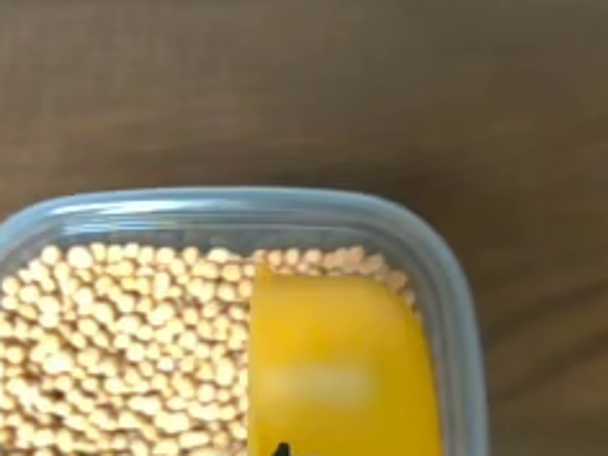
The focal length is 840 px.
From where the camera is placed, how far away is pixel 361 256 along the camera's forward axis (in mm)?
279

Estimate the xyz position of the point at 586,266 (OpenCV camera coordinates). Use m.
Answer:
(0.111, 0.016, 0.344)

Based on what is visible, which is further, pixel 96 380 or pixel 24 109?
pixel 24 109

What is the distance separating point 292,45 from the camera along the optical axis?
14.90 inches

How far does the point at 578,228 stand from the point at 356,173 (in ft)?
0.303

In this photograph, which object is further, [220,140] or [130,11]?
[130,11]

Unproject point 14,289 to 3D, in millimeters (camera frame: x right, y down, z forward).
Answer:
(-93, 20, 260)

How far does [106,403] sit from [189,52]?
0.175 metres

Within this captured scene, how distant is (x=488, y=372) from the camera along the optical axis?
0.324 meters

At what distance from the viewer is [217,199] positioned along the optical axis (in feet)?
0.876

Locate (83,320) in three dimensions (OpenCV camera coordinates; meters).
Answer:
(-0.072, 0.030, 0.266)

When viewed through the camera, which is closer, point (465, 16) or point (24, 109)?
point (24, 109)

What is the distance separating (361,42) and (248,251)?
0.143 metres

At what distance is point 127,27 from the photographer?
0.378m

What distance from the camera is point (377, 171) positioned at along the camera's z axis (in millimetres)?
355

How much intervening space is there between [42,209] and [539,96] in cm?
22.4

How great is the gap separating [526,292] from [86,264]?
6.83 inches

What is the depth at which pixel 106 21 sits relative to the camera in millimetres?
378

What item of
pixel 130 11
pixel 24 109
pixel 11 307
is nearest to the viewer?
pixel 11 307

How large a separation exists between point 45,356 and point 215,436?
60mm

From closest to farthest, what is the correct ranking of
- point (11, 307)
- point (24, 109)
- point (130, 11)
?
point (11, 307)
point (24, 109)
point (130, 11)

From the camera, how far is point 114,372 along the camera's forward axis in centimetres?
26.6

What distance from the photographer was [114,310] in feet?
0.884
